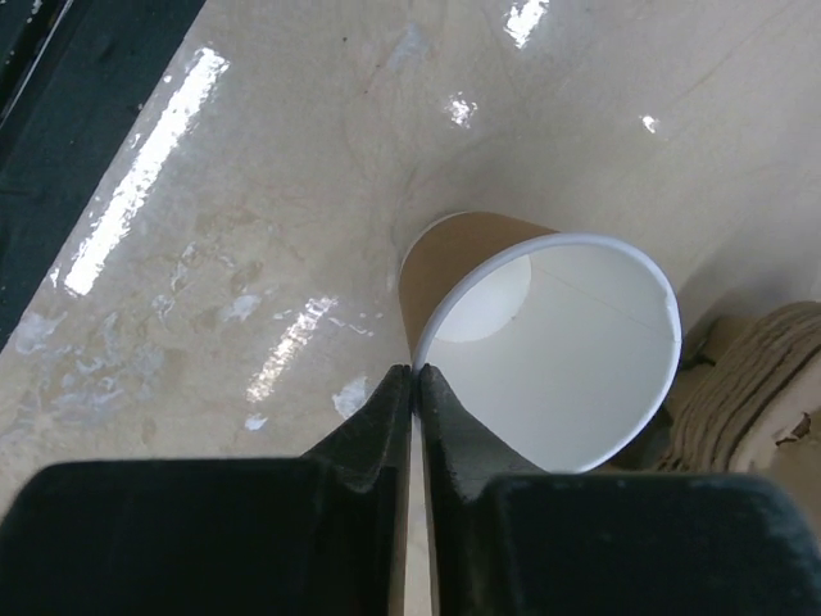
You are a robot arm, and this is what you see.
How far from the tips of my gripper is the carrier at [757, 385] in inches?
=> 6.2 inches, roughly.
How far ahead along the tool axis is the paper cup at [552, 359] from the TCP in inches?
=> 1.3 inches more.
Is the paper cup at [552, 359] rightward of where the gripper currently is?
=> yes
